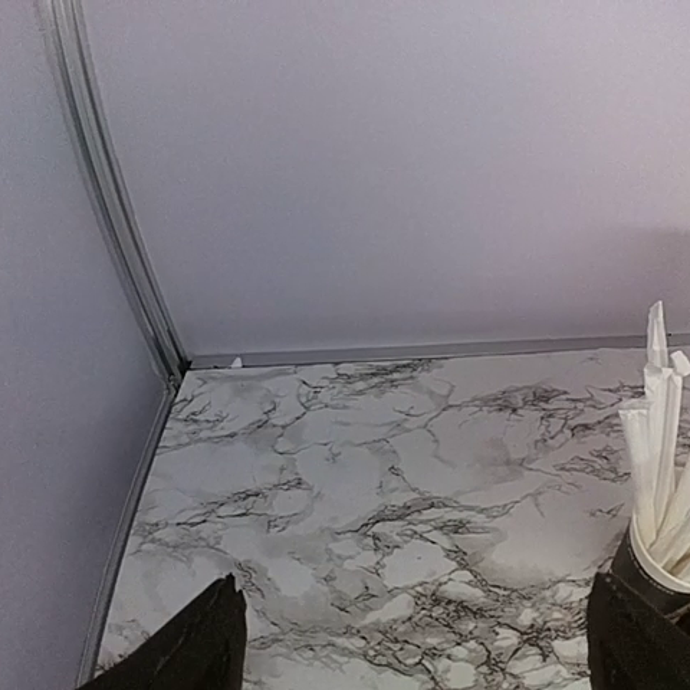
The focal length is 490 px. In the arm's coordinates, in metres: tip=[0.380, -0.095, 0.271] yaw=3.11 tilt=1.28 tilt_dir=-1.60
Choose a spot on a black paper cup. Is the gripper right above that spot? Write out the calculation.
Black paper cup: pixel (667, 592)
Where the gripper would land: below the picture
Gap right in the picture: about 0.156 m
Gap up in the picture: about 0.054 m
Picture right, in the arm's axes = (cos(yaw), sin(yaw)) = (cos(3.11), sin(3.11)) = (-1.000, 0.032)
Picture up, in the arm's axes = (-sin(yaw), cos(yaw)) = (-0.032, -1.000)
Move = gap right * picture right + gap up * picture up = 0.156 * (-1.000, 0.032) + 0.054 * (-0.032, -1.000) = (-0.158, -0.049) m
Goal = tip + move = (0.380, -0.095) + (-0.158, -0.049) = (0.222, -0.144) m
Distance to move = sqrt((-0.158)^2 + (-0.049)^2) = 0.165 m
Lined up (within 0.02 m)? 0.165 >= 0.02, so no
